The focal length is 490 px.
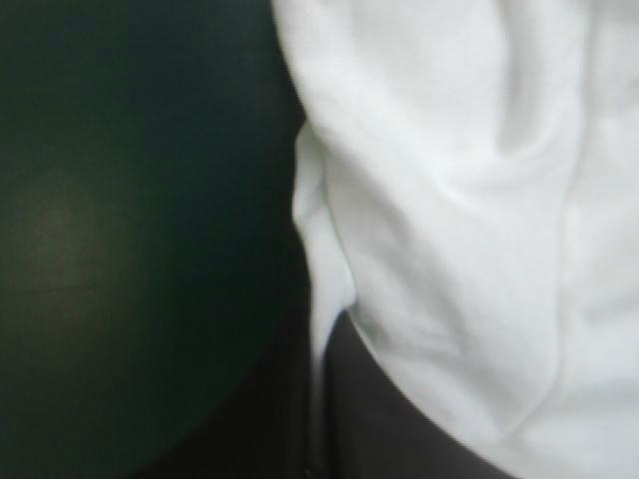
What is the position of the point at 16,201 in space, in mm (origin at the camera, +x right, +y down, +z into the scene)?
(-88, -4, 148)

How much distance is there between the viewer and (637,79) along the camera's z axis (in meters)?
0.146

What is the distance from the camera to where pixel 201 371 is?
16.1 cm

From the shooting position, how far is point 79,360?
0.158 metres

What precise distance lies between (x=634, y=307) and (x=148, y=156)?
0.513ft

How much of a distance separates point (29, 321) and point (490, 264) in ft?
0.461

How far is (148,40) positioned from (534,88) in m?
0.112

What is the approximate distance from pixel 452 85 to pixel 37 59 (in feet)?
0.386

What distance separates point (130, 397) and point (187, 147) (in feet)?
0.274

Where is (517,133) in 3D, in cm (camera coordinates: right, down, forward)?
(6.0, -2.4, 14.6)

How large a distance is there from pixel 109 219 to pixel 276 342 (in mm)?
79

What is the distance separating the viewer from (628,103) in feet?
0.487

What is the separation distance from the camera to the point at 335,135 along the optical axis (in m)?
0.131

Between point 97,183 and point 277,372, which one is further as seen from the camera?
point 97,183

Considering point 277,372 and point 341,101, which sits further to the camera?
point 341,101

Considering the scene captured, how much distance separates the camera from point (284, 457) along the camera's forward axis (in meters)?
0.062

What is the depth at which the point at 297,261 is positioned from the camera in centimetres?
15.6

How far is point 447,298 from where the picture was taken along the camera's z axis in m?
0.137

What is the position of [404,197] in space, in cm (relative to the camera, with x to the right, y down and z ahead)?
(2.4, -0.5, 13.4)

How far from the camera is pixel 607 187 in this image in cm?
15.2
